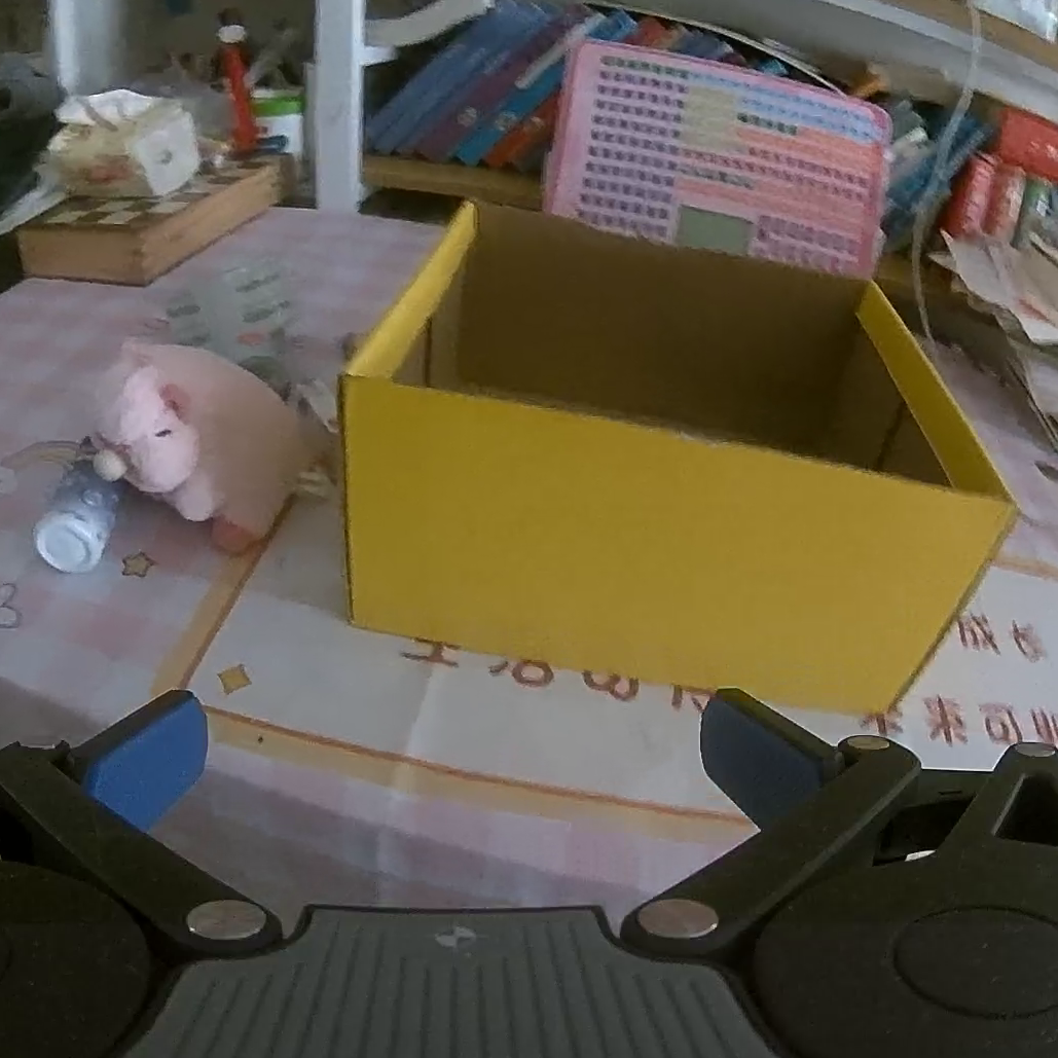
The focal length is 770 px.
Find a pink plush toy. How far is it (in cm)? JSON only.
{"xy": [198, 436], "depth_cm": 30.8}
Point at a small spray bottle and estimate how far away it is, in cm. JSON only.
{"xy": [77, 520], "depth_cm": 31.7}
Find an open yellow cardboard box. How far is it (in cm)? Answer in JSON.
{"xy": [641, 529], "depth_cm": 25.6}
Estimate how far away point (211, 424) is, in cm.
30.9
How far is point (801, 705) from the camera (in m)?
0.297
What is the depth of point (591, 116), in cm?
64.6
